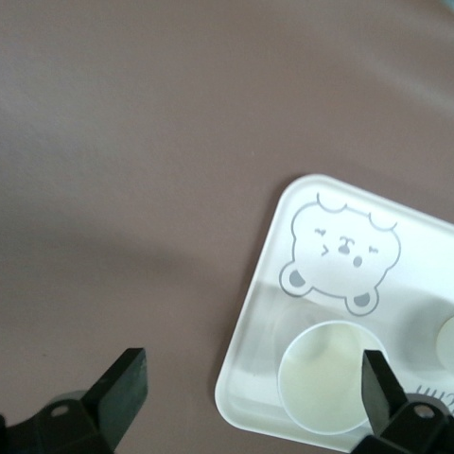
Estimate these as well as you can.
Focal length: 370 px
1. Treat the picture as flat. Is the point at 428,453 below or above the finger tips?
Below
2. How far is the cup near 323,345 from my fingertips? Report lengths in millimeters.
163 millimeters
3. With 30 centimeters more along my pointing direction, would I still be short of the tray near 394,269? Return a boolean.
False
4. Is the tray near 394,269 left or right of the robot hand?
Right
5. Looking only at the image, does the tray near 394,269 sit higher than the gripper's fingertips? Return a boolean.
True
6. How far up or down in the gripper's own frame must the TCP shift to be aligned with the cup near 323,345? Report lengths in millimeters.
50 millimeters down
